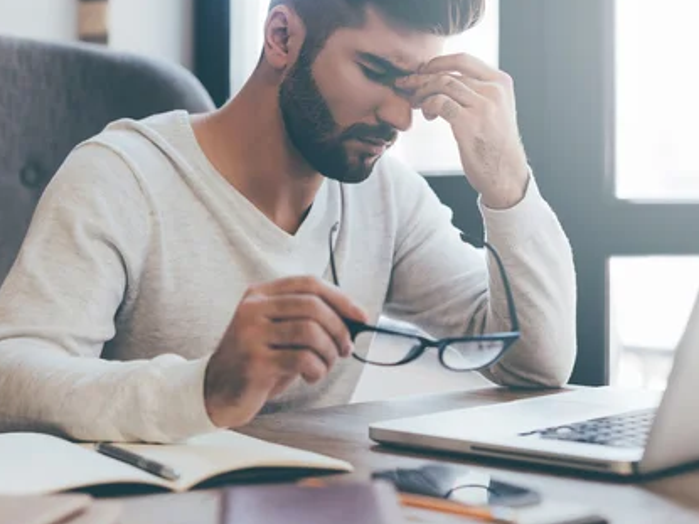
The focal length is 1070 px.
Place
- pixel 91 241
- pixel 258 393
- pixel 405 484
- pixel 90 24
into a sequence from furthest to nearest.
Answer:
1. pixel 90 24
2. pixel 91 241
3. pixel 258 393
4. pixel 405 484

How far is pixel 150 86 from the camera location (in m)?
1.60

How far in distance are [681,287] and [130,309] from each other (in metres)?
0.95

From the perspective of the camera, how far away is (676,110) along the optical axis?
5.93 ft

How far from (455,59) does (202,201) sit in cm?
37

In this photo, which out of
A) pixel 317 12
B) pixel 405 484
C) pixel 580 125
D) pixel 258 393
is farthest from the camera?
pixel 580 125

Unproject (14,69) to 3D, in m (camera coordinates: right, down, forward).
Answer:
(-0.46, -0.26, 1.47)

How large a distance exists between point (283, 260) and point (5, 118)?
432 mm

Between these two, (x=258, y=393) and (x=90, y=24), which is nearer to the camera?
(x=258, y=393)

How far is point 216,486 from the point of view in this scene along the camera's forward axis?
779 millimetres

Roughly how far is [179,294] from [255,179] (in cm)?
22

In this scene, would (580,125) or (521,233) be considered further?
(580,125)

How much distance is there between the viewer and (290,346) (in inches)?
32.8

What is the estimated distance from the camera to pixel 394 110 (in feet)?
4.61

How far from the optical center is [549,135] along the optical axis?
72.5 inches

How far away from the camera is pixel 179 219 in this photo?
4.42 ft

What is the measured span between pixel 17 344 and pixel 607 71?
115 cm

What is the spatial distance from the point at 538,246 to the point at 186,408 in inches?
25.5

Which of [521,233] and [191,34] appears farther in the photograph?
[191,34]

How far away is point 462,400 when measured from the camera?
1.23 m

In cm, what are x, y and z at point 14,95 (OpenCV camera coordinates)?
(-46, -23, 147)

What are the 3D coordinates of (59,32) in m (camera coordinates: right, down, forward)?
(-0.58, -0.46, 2.14)

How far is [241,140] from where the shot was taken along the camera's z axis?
147 cm
